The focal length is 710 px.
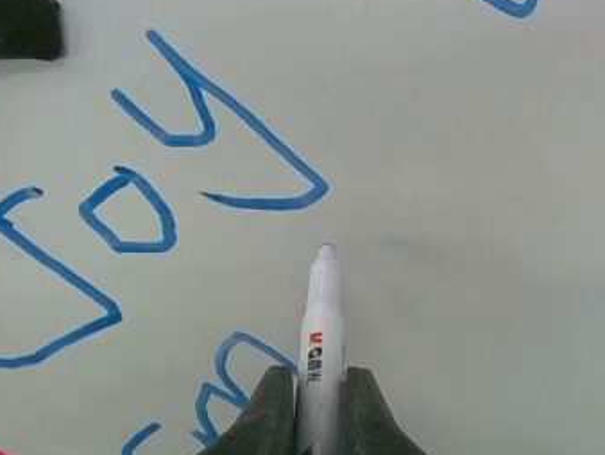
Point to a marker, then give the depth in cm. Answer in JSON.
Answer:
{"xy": [321, 316], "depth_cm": 15.8}

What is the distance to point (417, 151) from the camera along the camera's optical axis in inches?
8.00

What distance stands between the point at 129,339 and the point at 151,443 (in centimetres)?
4.1

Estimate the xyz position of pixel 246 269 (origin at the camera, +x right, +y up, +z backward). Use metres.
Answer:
(-0.017, -0.013, -0.215)

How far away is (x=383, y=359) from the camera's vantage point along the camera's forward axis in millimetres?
230

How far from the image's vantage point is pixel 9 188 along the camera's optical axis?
20.3 centimetres

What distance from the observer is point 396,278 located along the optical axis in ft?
0.718

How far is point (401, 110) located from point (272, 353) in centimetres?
8.7

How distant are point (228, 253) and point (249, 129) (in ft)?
0.125

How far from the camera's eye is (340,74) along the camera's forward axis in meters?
0.194

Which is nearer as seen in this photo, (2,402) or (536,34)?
(536,34)

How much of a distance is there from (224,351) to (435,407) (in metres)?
0.076

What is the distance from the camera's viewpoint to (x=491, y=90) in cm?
19.7

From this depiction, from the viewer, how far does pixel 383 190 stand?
8.16 inches

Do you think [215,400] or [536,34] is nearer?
[536,34]

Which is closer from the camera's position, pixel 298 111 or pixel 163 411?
pixel 298 111

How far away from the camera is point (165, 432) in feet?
0.772

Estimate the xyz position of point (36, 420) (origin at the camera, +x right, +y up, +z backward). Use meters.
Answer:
(-0.086, -0.063, -0.230)
